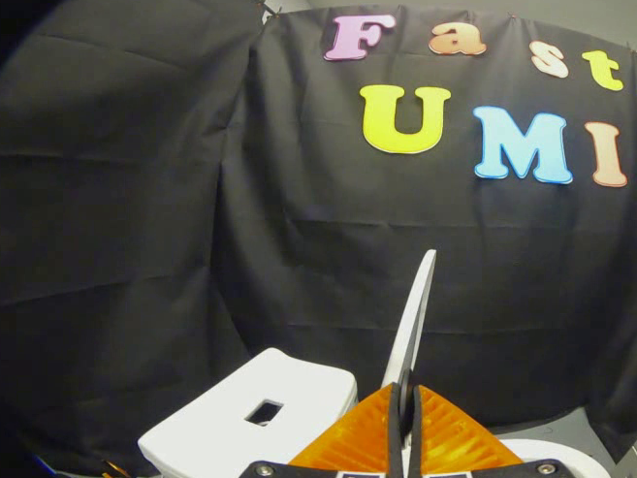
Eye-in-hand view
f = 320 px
The point at x=163, y=153 lies at roughly 92.8 cm from the camera.
The picture puts the white cistern at x=249, y=423 at a depth of 32.6 cm.
The distance separating the point at x=278, y=284 and the white cistern at x=249, y=423 is roughly 80.5 cm.
The range from the camera to the point at x=278, y=284 is 112.7 cm.
The picture puts the point at x=406, y=273 at a depth of 102.1 cm.
The z-distance from the camera to the point at x=323, y=353 is 108.9 cm.
